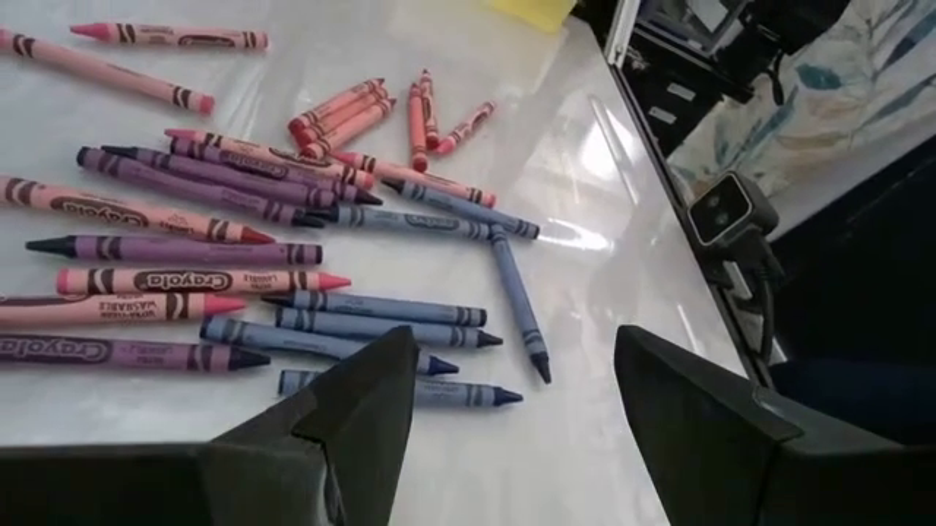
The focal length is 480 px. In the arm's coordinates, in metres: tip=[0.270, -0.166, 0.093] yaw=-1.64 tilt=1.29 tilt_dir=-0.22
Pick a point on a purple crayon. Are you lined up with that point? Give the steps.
Purple crayon: pixel (138, 249)
Spot straight below the gripper: (402, 483)
Offset right in the image: about -0.106 m
Offset up in the image: about 0.057 m
Image right, in the arm's axes = (cos(yaw), sin(yaw)) = (cos(-1.64), sin(-1.64)) = (-0.069, -0.998)
Image up, in the arm's axes = (-sin(yaw), cos(yaw)) = (0.998, -0.069)
Move = offset right * image right + offset up * image up = -0.106 * (-0.069, -0.998) + 0.057 * (0.998, -0.069) = (0.064, 0.102) m
Goal = tip + move = (0.270, -0.166) + (0.064, 0.102) = (0.334, -0.064) m
Length of the move = sqrt(0.064^2 + 0.102^2) = 0.120 m
Lined up (within 0.02 m)? 0.120 >= 0.02, so no
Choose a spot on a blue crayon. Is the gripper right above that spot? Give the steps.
Blue crayon: pixel (524, 319)
Spot straight below the gripper: (402, 483)
Offset right in the image: about 0.046 m
Offset up in the image: about 0.084 m
Image right, in the arm's axes = (cos(yaw), sin(yaw)) = (cos(-1.64), sin(-1.64)) = (-0.069, -0.998)
Image up, in the arm's axes = (-sin(yaw), cos(yaw)) = (0.998, -0.069)
Move = offset right * image right + offset up * image up = 0.046 * (-0.069, -0.998) + 0.084 * (0.998, -0.069) = (0.081, -0.052) m
Goal = tip + move = (0.270, -0.166) + (0.081, -0.052) = (0.351, -0.218) m
Length of the move = sqrt(0.081^2 + (-0.052)^2) = 0.096 m
Lined up (within 0.02 m)? 0.096 >= 0.02, so no
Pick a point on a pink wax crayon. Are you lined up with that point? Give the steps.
Pink wax crayon: pixel (119, 34)
Spot straight below the gripper: (402, 483)
Offset right in the image: about -0.180 m
Offset up in the image: about 0.185 m
Image right, in the arm's axes = (cos(yaw), sin(yaw)) = (cos(-1.64), sin(-1.64)) = (-0.069, -0.998)
Image up, in the arm's axes = (-sin(yaw), cos(yaw)) = (0.998, -0.069)
Move = offset right * image right + offset up * image up = -0.180 * (-0.069, -0.998) + 0.185 * (0.998, -0.069) = (0.197, 0.167) m
Goal = tip + move = (0.270, -0.166) + (0.197, 0.167) = (0.467, 0.001) m
Length of the move = sqrt(0.197^2 + 0.167^2) = 0.258 m
Lined up (within 0.02 m)? 0.258 >= 0.02, so no
